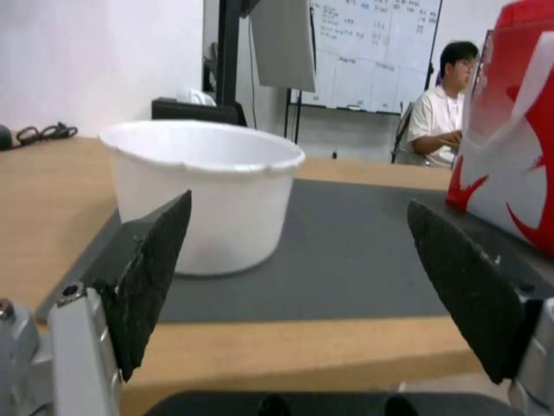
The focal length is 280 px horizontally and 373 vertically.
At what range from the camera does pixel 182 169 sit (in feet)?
0.799

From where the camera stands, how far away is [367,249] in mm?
399

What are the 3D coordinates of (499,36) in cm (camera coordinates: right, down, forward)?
(33.9, -19.8, 42.1)

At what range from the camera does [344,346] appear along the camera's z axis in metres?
0.257

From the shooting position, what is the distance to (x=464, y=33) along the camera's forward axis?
3.090 m

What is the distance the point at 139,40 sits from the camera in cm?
71.9

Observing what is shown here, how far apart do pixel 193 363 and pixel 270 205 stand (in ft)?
0.460

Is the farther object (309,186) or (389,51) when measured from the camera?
(389,51)

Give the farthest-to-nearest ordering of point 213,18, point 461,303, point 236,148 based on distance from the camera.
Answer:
point 213,18 → point 236,148 → point 461,303

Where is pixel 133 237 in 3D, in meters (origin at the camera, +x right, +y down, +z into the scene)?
(-0.048, 0.007, 0.093)

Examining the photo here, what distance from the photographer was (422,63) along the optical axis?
3115mm

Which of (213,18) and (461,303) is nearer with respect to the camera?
(461,303)

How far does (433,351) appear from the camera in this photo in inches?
10.42

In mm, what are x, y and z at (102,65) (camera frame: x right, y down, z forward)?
(-445, -277, 711)

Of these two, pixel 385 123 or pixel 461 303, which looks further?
pixel 385 123

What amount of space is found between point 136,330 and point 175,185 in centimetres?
17.6

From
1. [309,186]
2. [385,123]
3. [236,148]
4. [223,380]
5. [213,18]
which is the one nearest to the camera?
[223,380]

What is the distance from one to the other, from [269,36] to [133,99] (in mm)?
1313

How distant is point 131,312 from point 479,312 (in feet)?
0.347

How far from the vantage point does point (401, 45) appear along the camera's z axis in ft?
9.836

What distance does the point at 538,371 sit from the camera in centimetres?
6.8

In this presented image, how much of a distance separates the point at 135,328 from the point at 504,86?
1.835 feet

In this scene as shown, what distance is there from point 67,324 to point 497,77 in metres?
0.578
